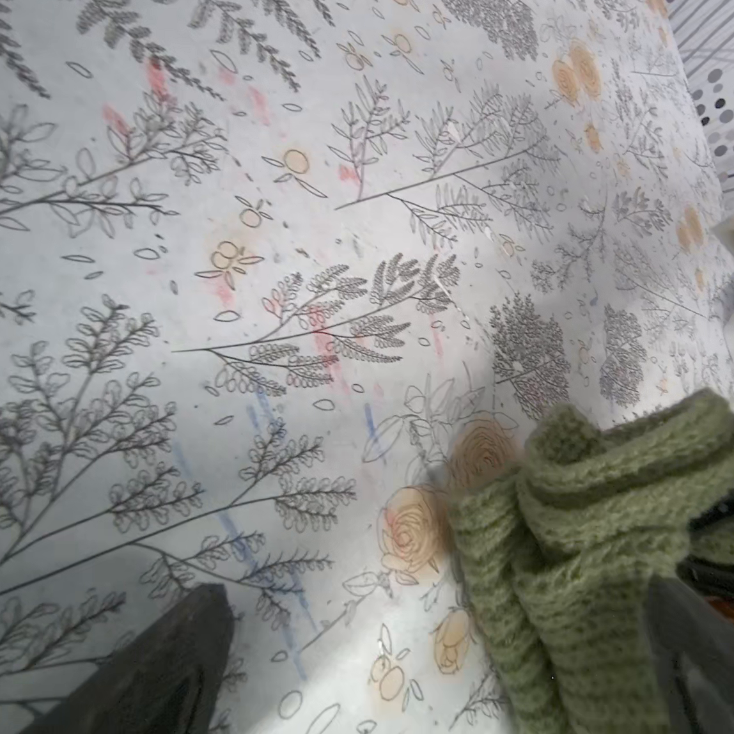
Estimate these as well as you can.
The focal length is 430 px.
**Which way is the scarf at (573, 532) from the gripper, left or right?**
right

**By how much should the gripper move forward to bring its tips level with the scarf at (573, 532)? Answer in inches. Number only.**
1.1

